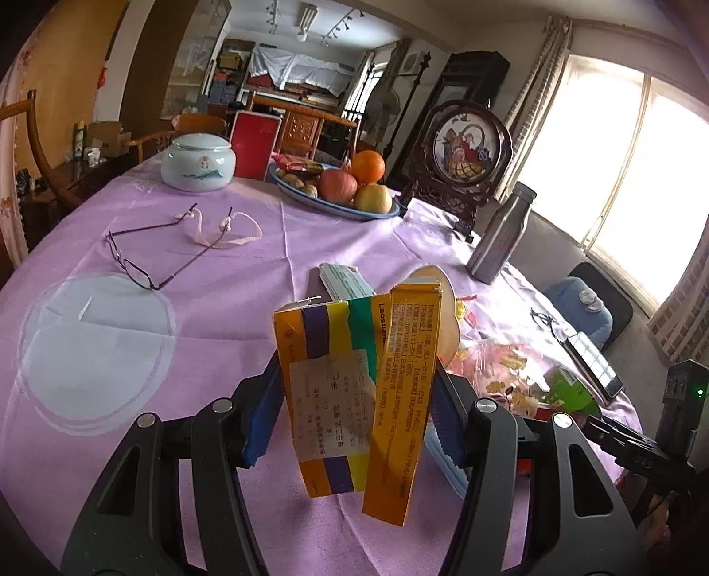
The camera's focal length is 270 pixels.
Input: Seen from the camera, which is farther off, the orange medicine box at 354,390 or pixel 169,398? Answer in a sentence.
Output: It's pixel 169,398.
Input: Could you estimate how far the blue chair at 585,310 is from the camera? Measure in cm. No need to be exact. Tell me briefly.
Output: Roughly 82 cm.
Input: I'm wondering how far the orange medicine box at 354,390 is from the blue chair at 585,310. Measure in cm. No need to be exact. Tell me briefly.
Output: Close to 119 cm.
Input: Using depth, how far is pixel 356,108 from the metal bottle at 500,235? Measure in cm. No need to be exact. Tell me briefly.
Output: 384 cm
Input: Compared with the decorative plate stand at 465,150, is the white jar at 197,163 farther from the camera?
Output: no
